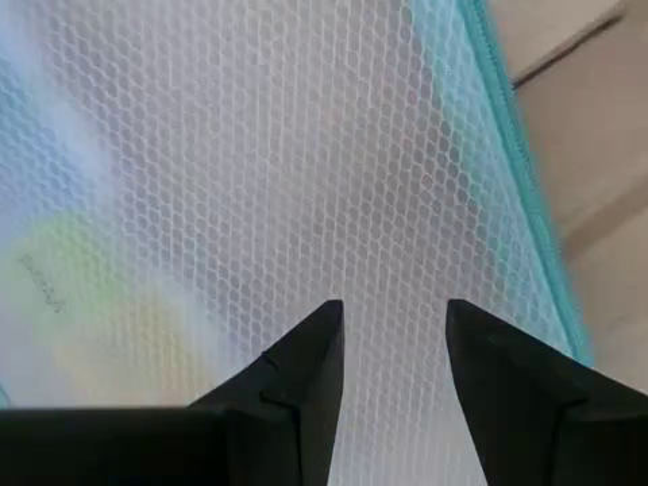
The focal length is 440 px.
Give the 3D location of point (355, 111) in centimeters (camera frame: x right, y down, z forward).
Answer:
(0.9, -3.8, 12.7)

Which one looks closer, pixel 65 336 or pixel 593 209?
pixel 593 209

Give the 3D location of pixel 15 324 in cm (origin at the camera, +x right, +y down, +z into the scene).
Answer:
(-12.1, 3.2, 18.2)

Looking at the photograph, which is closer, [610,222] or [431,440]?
[610,222]

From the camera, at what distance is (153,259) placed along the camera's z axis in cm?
15.8

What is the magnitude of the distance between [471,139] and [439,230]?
0.094ft

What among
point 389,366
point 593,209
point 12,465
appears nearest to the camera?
point 12,465

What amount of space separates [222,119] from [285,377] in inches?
3.69

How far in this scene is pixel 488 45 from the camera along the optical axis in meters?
0.12

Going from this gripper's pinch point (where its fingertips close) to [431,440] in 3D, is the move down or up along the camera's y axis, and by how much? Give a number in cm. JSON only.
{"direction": "down", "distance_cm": 5.4}

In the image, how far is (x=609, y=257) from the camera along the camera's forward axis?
12.7 cm

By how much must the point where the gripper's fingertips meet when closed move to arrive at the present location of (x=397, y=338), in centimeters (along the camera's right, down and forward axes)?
(0.6, 1.3, 4.1)

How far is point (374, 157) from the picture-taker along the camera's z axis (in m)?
0.13

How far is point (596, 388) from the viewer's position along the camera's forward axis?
6.0cm

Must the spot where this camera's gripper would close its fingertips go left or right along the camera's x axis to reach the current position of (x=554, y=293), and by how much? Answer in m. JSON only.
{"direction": "right", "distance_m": 0.054}

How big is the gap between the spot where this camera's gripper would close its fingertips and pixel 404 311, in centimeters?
3.8

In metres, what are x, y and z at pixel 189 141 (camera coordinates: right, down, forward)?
(-0.042, -0.032, 0.140)

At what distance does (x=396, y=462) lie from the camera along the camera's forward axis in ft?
0.55

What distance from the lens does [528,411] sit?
2.53 inches

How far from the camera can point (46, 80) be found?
0.14m

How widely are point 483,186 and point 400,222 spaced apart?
0.03 m

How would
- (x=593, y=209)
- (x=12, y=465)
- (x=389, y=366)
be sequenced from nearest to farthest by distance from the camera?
(x=12, y=465), (x=593, y=209), (x=389, y=366)

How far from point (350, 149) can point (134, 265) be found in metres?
0.09

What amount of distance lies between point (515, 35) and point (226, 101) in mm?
84

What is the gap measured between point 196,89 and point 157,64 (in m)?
0.01

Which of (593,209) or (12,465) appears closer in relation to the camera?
(12,465)

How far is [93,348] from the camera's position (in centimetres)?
17.9
